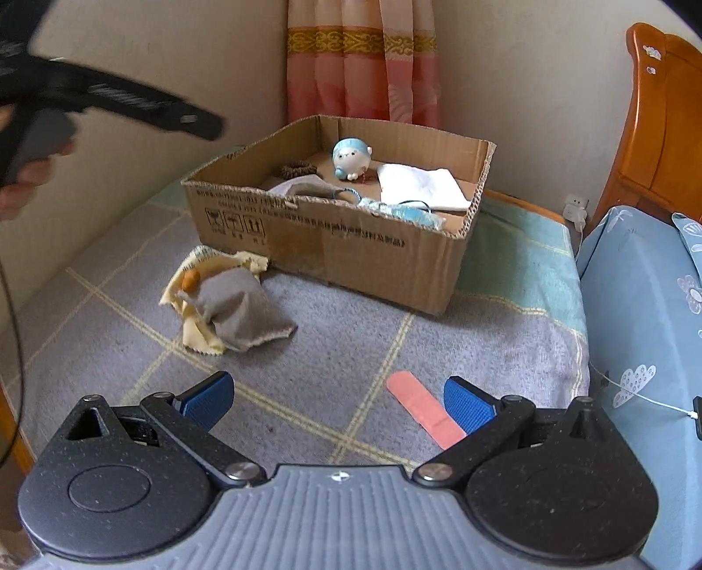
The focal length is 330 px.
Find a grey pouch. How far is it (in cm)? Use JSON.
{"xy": [230, 299], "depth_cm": 23.2}
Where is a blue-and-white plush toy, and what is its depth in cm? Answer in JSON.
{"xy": [352, 153], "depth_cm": 35.6}
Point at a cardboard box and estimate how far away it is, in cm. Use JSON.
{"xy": [400, 262], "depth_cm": 22.1}
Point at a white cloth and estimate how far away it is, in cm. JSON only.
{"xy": [403, 183], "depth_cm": 35.3}
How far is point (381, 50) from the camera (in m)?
0.550
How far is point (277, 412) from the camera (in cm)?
19.9
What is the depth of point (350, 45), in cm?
53.9
